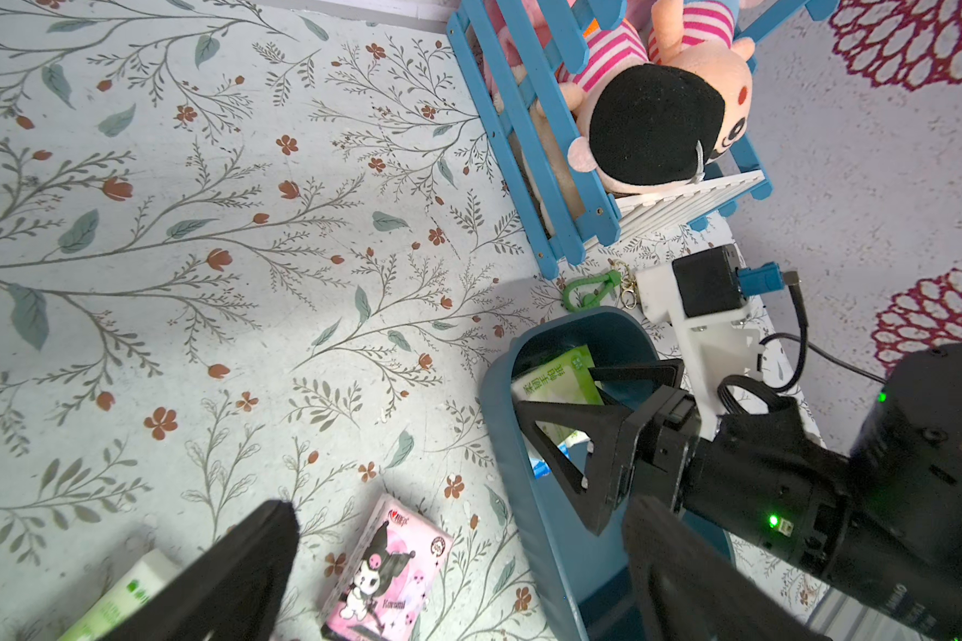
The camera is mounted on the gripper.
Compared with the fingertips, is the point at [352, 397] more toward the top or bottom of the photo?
top

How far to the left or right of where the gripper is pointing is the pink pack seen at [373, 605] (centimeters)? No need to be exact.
6 cm to the left

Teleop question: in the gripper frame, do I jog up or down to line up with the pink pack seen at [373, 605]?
down

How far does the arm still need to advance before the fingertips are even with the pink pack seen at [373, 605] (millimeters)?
59 mm

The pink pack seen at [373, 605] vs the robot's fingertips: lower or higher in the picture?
lower

